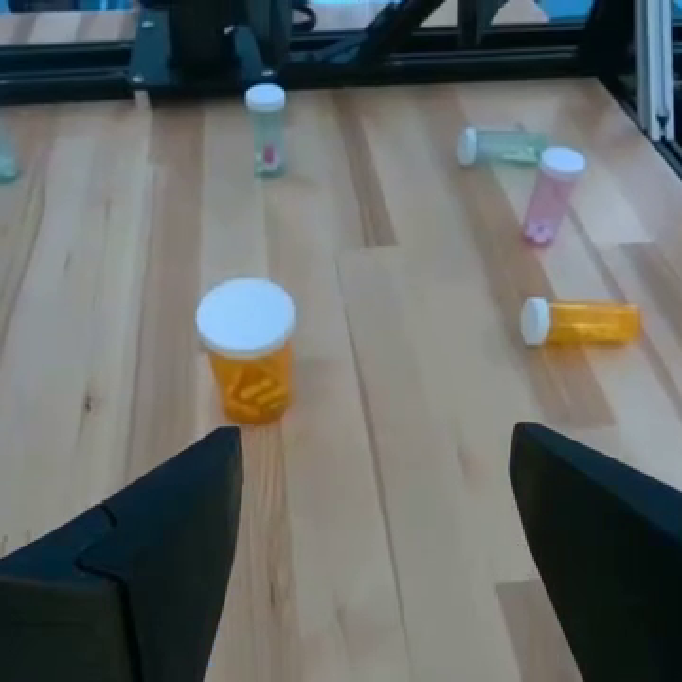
Q1. If you nudge a selection box from the white cap near (245,311) to the pink bottle near (561,167) on this image using arrow keys, do you press right or left?
A1. right

Q2. Asked to hand over the left-hand one of the two as seen in the picture, which would you give, the white cap near (245,311) or the pink bottle near (561,167)?
A2. the white cap

